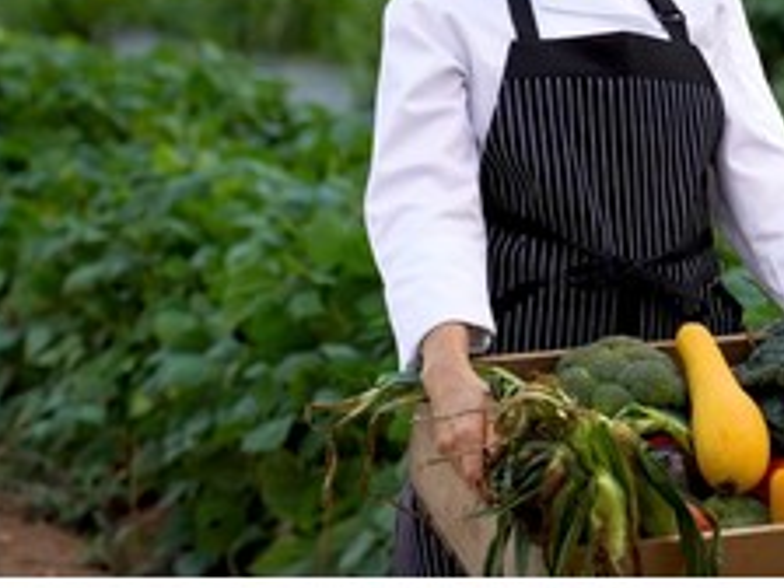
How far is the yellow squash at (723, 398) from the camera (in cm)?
193.8
